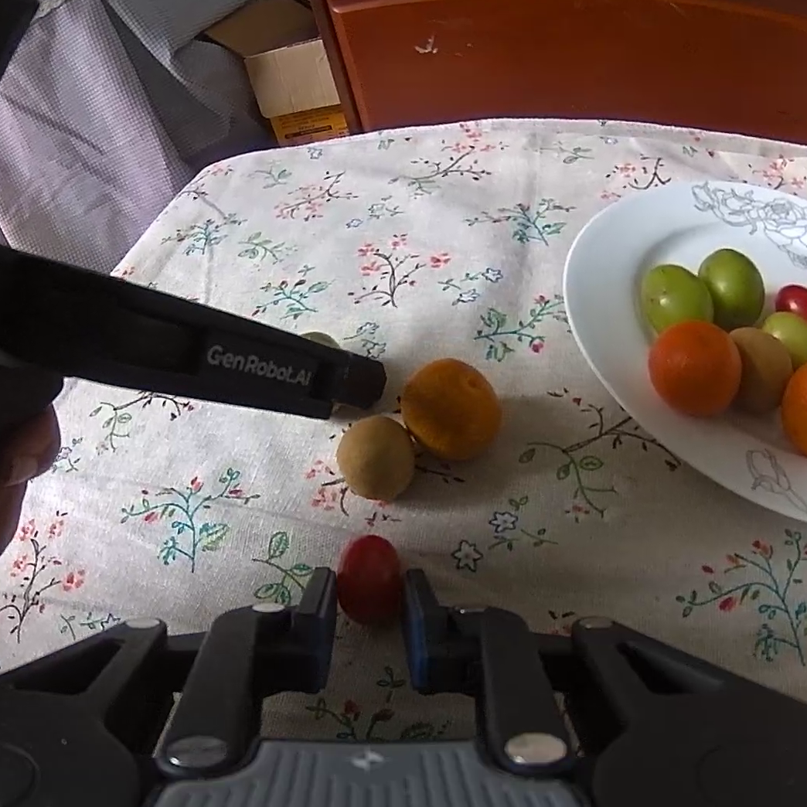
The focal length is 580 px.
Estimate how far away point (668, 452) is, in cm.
17.7
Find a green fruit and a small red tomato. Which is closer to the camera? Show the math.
Green fruit: pixel (672, 295), depth ≈ 18.2 cm
Small red tomato: pixel (371, 574), depth ≈ 13.7 cm
Compare the depths: 13.7 < 18.2
Answer: small red tomato
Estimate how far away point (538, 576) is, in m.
0.163
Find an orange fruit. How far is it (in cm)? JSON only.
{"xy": [692, 358], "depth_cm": 15.6}
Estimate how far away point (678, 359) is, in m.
0.158
